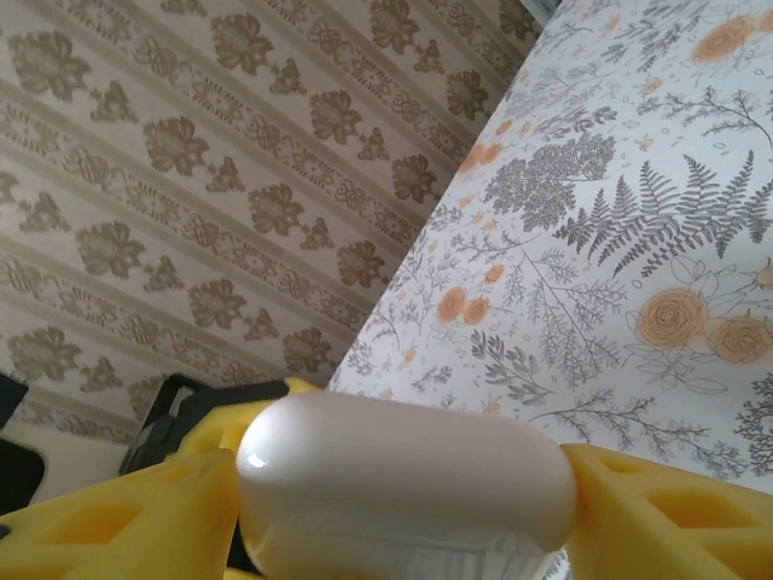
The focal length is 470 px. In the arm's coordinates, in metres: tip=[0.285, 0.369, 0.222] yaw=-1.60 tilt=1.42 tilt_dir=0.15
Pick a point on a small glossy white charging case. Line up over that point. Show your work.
Small glossy white charging case: pixel (375, 488)
Spot straight below the gripper: (396, 469)
Error right in the image ≈ 0.009 m (as if seen from straight overhead; perspective puts the point's pixel left of the landing spot)
Error up in the image ≈ -0.013 m
Image right, in the arm's axes = (cos(yaw), sin(yaw)) = (cos(-1.60), sin(-1.60)) = (-0.029, -1.000)
Image up, in the arm's axes = (-sin(yaw), cos(yaw)) = (1.000, -0.029)
Move = error right × image right + error up × image up = 0.009 × (-0.029, -1.000) + (-0.013) × (1.000, -0.029) = (-0.013, -0.009) m
New position = tip + move = (0.285, 0.369) + (-0.013, -0.009) = (0.272, 0.360) m
Distance to move = √((-0.013)² + (-0.009)²) = 0.016 m
Lined up to begin with (within 0.02 m)? 0.016 < 0.02, so yes
